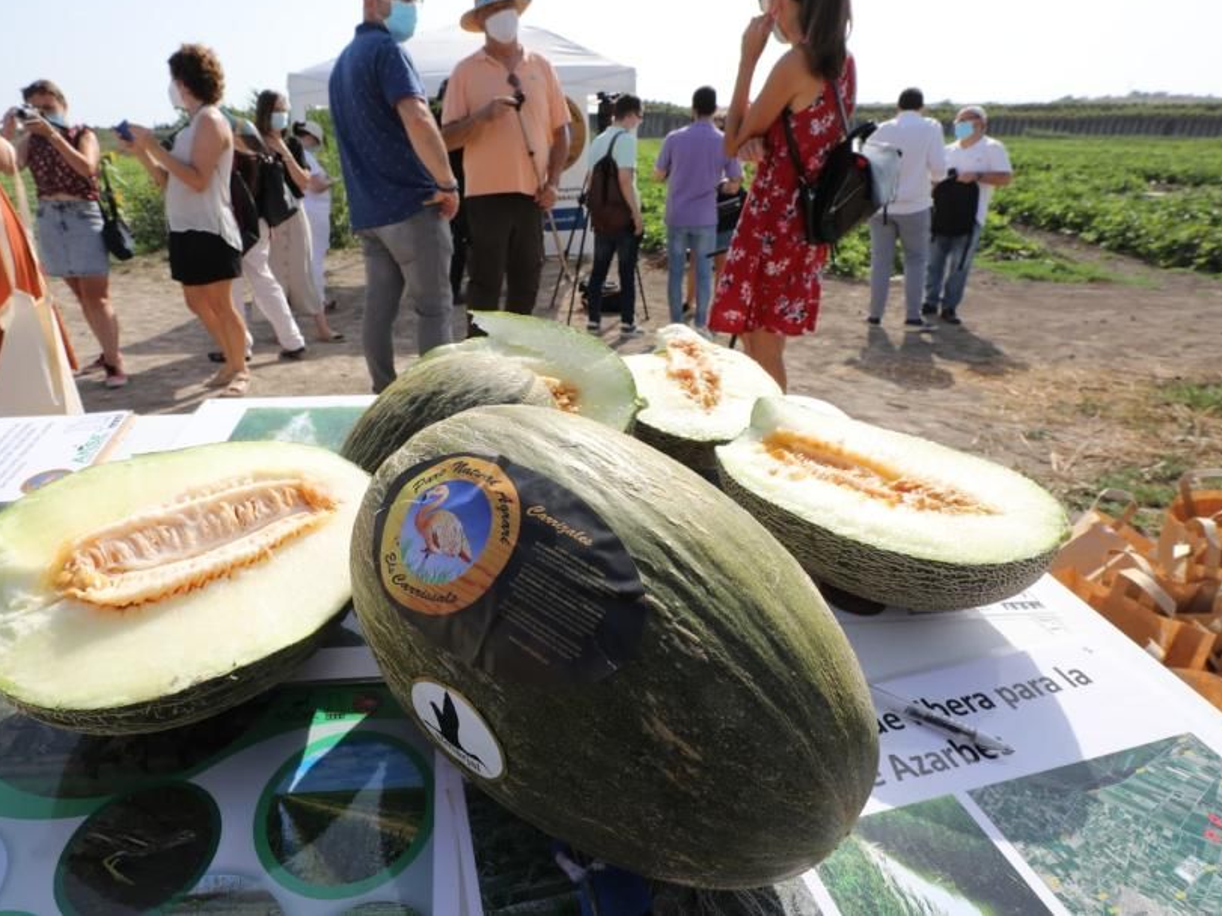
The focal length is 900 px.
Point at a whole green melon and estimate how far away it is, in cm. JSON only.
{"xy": [614, 647], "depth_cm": 41.7}
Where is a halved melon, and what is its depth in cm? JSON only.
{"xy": [158, 583], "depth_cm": 52.4}
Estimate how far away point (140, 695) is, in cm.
46.2
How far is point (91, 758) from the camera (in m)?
0.514
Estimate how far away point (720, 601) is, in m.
0.443
